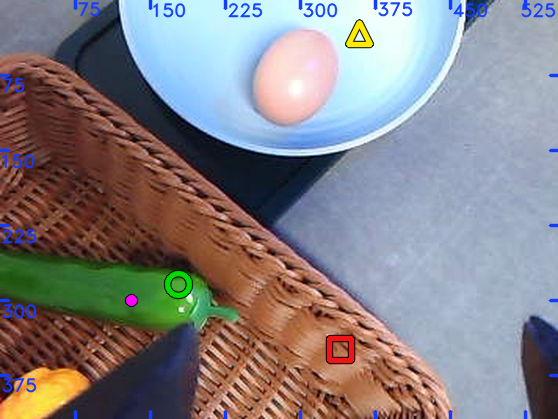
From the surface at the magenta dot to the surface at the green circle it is 2.4 centimeters.
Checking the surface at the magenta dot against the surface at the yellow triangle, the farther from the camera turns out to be the surface at the yellow triangle.
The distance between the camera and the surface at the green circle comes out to 36.3 centimeters.
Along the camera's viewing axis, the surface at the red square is 35.5 centimeters out.
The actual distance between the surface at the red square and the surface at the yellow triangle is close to 19.7 centimeters.
